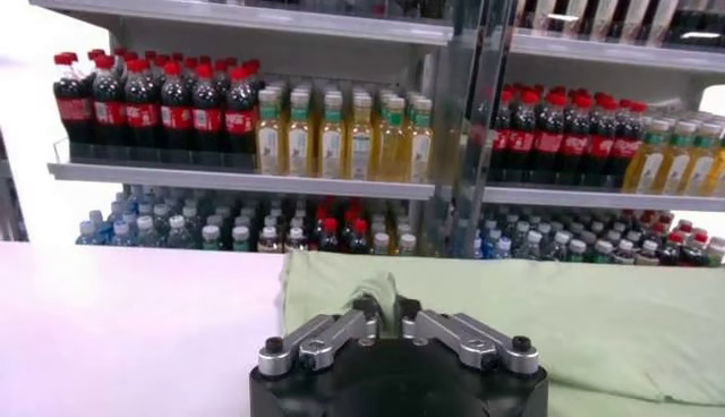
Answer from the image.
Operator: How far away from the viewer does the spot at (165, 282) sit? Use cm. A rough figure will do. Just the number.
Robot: 32
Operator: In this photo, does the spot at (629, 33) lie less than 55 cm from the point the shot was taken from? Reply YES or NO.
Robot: NO.
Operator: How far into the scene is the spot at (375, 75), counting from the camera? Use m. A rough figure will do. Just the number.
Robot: 1.16
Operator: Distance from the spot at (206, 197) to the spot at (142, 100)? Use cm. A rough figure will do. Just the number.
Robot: 34
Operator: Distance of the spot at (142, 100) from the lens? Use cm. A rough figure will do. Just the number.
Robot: 81
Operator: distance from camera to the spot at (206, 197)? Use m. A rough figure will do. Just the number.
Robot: 1.09
